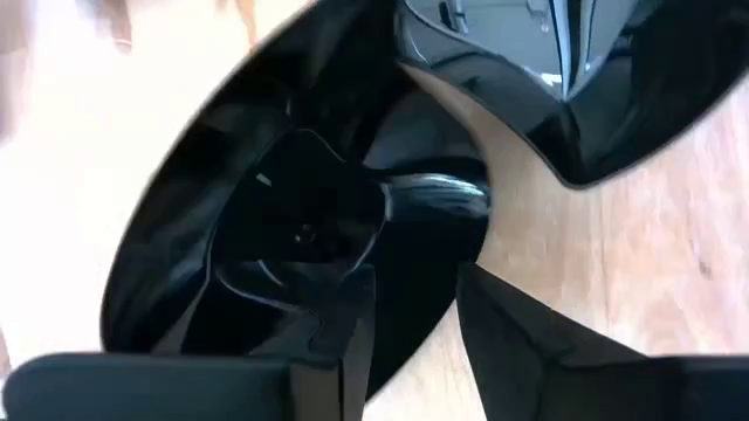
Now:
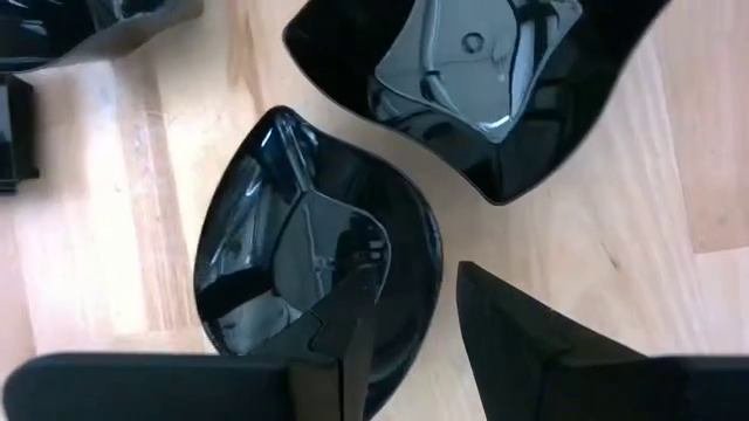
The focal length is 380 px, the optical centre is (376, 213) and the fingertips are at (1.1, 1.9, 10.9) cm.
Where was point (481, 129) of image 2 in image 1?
[544, 81]
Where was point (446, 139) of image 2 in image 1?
[498, 91]
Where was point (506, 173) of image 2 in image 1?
[584, 143]
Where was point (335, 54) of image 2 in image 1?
out of view
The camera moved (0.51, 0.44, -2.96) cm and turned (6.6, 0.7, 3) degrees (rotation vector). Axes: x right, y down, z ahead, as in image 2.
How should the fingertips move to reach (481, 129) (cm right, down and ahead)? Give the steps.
In image 1: (544, 81)
Lens distortion: small
Corrected for the turn = (544, 81) rotated by (-6.6, -0.7, -3) degrees = (527, 121)
Parallax in x = 527 - 481 = 46 px
Pixels from centre = 527 - 376 = 151 px
Depth = (focal length * move right - pixels from centre * move ahead) / parallax = (380 * 0.51 - 151 * (-2.96)) / 46 = (193.8 - (-446.96)) / 46 = 640.76 / 46 = 13.9 cm
Right of the camera = (x - centre x) * depth / focal length = (481 - 376) * 13.9 / 380 = 3.8 cm
Down from the camera = (y - centre y) * depth / focal length = (129 - 213) * 13.9 / 380 = -3.1 cm
Offset = (right, down, depth) - fingertips = (3.8, -3.1, 13.9) - (1.1, 1.9, 10.9) = (2.7, -5.0, 3.0) cm
Between the fingers? no
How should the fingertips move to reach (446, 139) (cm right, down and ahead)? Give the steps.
In image 1: (498, 91)
Lens distortion: small
Corrected for the turn = (498, 91) rotated by (-6.6, -0.7, -3) degrees = (484, 132)
Parallax in x = 484 - 446 = 38 px
Pixels from centre = 484 - 376 = 108 px
Depth = (focal length * move right - pixels from centre * move ahead) / parallax = (380 * 0.51 - 108 * (-2.96)) / 38 = (193.8 - (-319.68)) / 38 = 513.48 / 38 = 13.5 cm
Right of the camera = (x - centre x) * depth / focal length = (446 - 376) * 13.5 / 380 = 2.5 cm
Down from the camera = (y - centre y) * depth / focal length = (139 - 213) * 13.5 / 380 = -2.6 cm
Offset = (right, down, depth) - fingertips = (2.5, -2.6, 13.5) - (1.1, 1.9, 10.9) = (1.4, -4.5, 2.6) cm
Between the fingers? no
